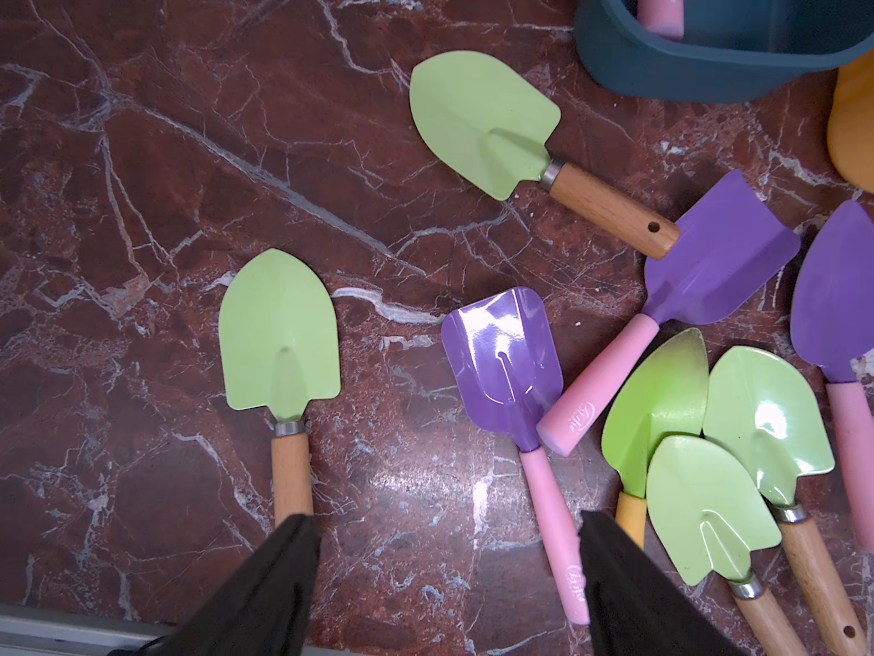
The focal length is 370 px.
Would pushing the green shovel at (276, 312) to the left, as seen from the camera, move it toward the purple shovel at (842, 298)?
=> no
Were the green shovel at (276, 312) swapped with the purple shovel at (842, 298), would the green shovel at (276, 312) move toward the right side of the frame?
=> yes
